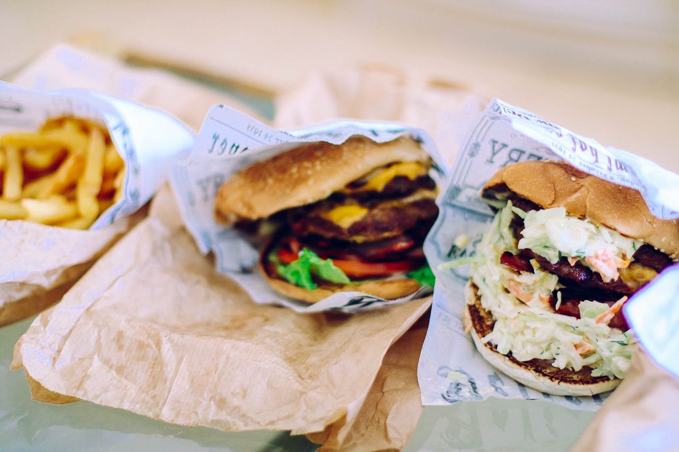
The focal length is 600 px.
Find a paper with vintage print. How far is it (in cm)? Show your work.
Position in the image: (249, 148)
Endpoints: (171, 180), (440, 178)
Apparent span = √((440 - 171)² + (180 - 178)²) = 269 px
Physical span ≈ 14.7 cm
Depth = focal length · physical span / apparent span = 600 · 14.7 / 269 = 32.8 cm
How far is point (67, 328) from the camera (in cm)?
28.0
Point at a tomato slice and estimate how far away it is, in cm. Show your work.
Position in the image: (359, 266)
Endpoints: (279, 258), (417, 267)
Apparent span = √((417 - 279)² + (267 - 258)²) = 138 px
Physical span ≈ 7.2 cm
Depth = focal length · physical span / apparent span = 600 · 7.2 / 138 = 31.3 cm
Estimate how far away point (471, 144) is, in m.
0.302
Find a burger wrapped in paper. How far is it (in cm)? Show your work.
Position in the image: (337, 217)
Endpoints: (215, 213), (433, 219)
Apparent span = √((433 - 215)² + (219 - 213)²) = 218 px
Physical span ≈ 11.5 cm
Depth = focal length · physical span / apparent span = 600 · 11.5 / 218 = 31.7 cm
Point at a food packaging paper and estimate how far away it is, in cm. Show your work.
Position in the image: (202, 342)
Endpoints: (36, 318), (379, 365)
Apparent span = √((379 - 36)² + (365 - 318)²) = 346 px
Physical span ≈ 15.8 cm
Depth = focal length · physical span / apparent span = 600 · 15.8 / 346 = 27.4 cm
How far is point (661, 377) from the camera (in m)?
0.222
